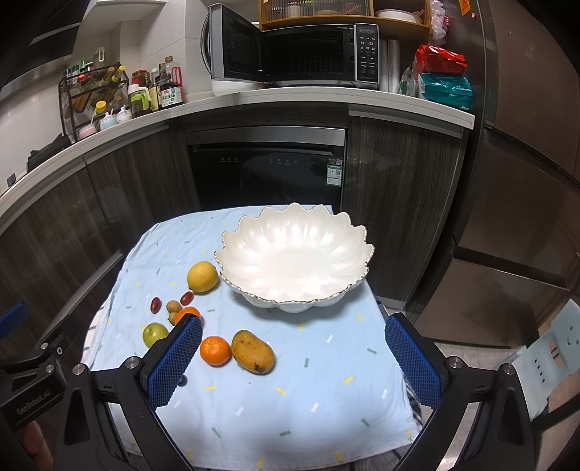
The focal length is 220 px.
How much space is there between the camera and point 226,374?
0.272 m

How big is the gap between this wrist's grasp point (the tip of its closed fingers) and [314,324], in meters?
0.227

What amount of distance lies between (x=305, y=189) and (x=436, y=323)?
0.672m

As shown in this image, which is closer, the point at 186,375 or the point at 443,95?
the point at 186,375

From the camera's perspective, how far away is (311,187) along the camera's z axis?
0.669m

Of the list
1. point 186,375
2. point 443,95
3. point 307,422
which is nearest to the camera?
point 307,422

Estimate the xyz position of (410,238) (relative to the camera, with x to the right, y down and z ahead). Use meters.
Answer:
(0.374, -0.034, 0.645)

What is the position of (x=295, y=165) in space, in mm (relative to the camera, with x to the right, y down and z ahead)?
(8, -253, 640)

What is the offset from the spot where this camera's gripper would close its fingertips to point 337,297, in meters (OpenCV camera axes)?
(0.060, 0.030, 0.172)

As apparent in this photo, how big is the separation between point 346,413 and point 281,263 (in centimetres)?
30.3

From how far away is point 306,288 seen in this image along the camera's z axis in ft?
1.285

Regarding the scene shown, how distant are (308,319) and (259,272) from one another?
0.138 meters

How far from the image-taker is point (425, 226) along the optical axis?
0.598 metres

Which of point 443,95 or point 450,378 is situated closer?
point 450,378

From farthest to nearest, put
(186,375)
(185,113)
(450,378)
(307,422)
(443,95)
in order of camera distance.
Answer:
(185,113)
(443,95)
(186,375)
(307,422)
(450,378)

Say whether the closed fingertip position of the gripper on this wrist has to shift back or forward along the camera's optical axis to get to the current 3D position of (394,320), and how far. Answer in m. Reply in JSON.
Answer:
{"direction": "back", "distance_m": 0.034}

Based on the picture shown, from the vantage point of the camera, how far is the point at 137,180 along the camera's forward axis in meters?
0.600

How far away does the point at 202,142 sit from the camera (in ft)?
2.273

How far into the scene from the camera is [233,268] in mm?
405

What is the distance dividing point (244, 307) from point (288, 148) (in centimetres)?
47.2

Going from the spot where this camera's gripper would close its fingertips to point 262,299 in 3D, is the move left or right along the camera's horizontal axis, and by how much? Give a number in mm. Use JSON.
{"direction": "left", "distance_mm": 44}

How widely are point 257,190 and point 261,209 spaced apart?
155 mm

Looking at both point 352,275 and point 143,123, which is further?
point 143,123

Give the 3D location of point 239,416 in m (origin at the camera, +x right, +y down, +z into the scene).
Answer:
(-0.069, 0.214, 0.222)

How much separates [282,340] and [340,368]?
0.316 feet

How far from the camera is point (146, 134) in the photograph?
22.39 inches

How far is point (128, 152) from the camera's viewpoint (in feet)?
1.723
